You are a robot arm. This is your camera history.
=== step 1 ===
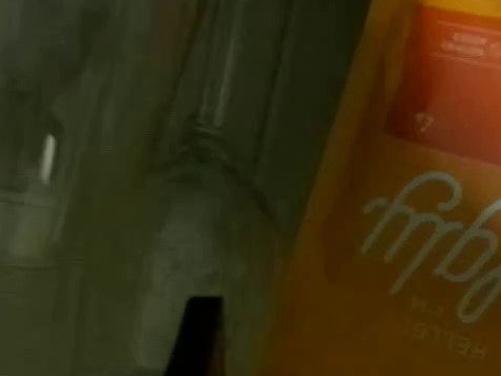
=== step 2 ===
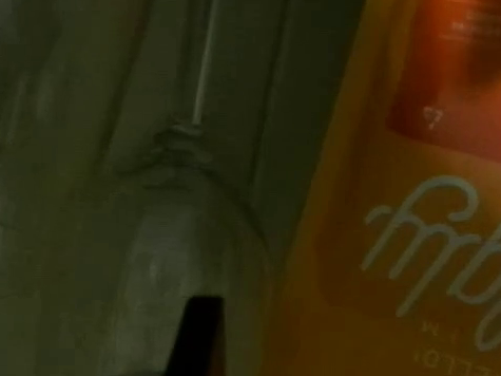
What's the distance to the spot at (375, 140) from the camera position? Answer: 9 in
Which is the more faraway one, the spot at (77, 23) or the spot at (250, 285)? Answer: the spot at (250, 285)
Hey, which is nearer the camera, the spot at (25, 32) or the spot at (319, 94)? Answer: the spot at (25, 32)
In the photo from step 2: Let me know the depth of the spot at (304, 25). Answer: 13 in
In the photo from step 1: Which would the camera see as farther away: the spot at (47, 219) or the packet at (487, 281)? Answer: the packet at (487, 281)
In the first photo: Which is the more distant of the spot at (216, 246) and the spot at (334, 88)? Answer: the spot at (334, 88)
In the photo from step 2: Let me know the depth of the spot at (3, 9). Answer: 6 in
